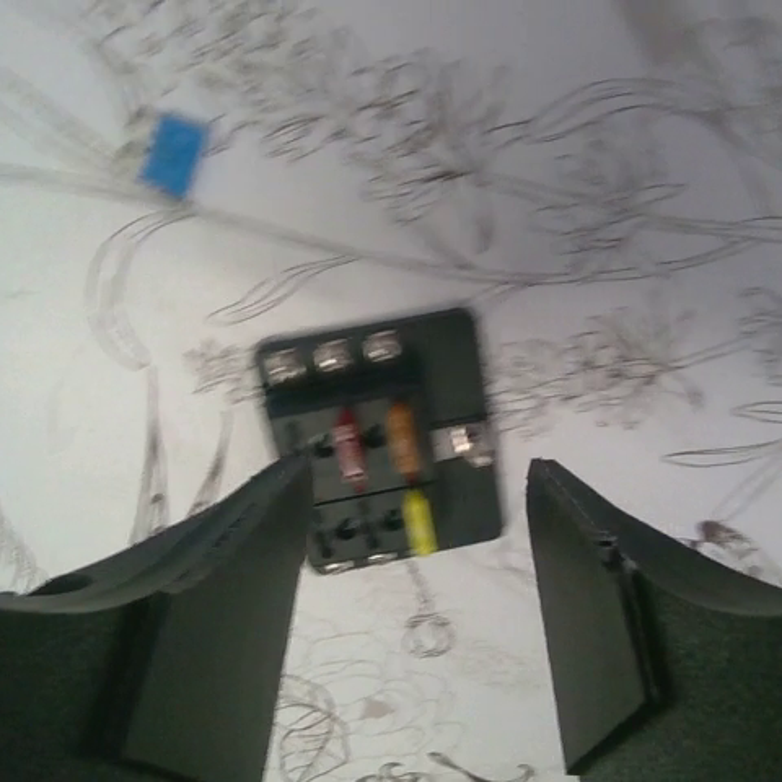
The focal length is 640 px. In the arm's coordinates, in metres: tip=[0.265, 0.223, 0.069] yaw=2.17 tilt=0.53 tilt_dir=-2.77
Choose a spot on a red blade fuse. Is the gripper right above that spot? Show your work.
Red blade fuse: pixel (346, 432)
Spot straight below the gripper: (389, 398)
Error right in the picture ≈ -0.014 m
Error up in the picture ≈ -0.008 m
Picture right, in the arm's axes = (cos(yaw), sin(yaw)) = (cos(2.17), sin(2.17)) = (-0.564, 0.826)
Picture up, in the arm's axes = (-sin(yaw), cos(yaw)) = (-0.826, -0.564)
Move = error right × picture right + error up × picture up = -0.014 × (-0.564, 0.826) + (-0.008) × (-0.826, -0.564) = (0.015, -0.007) m
New position = tip + move = (0.265, 0.223) + (0.015, -0.007) = (0.280, 0.216) m
Distance to move = √(0.015² + (-0.007)²) = 0.017 m
Lined up (within 0.02 m)? 0.017 < 0.02, so yes
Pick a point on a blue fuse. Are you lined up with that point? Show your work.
Blue fuse: pixel (180, 137)
Spot straight below the gripper: (389, 398)
Error right in the picture ≈ -0.054 m
Error up in the picture ≈ 0.074 m
Picture right, in the arm's axes = (cos(yaw), sin(yaw)) = (cos(2.17), sin(2.17)) = (-0.564, 0.826)
Picture up, in the arm's axes = (-sin(yaw), cos(yaw)) = (-0.826, -0.564)
Move = error right × picture right + error up × picture up = -0.054 × (-0.564, 0.826) + 0.074 × (-0.826, -0.564) = (-0.031, -0.086) m
New position = tip + move = (0.265, 0.223) + (-0.031, -0.086) = (0.234, 0.137) m
Distance to move = √((-0.031)² + (-0.086)²) = 0.091 m
Lined up (within 0.02 m)? 0.091 ≥ 0.02, so no
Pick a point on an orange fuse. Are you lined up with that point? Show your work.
Orange fuse: pixel (403, 448)
Spot straight below the gripper: (389, 398)
Error right in the picture ≈ 0.003 m
Error up in the picture ≈ -0.014 m
Picture right, in the arm's axes = (cos(yaw), sin(yaw)) = (cos(2.17), sin(2.17)) = (-0.564, 0.826)
Picture up, in the arm's axes = (-sin(yaw), cos(yaw)) = (-0.826, -0.564)
Move = error right × picture right + error up × picture up = 0.003 × (-0.564, 0.826) + (-0.014) × (-0.826, -0.564) = (0.010, 0.010) m
New position = tip + move = (0.265, 0.223) + (0.010, 0.010) = (0.275, 0.233) m
Distance to move = √(0.010² + 0.010²) = 0.014 m
Lined up (within 0.02 m)? 0.014 < 0.02, so yes
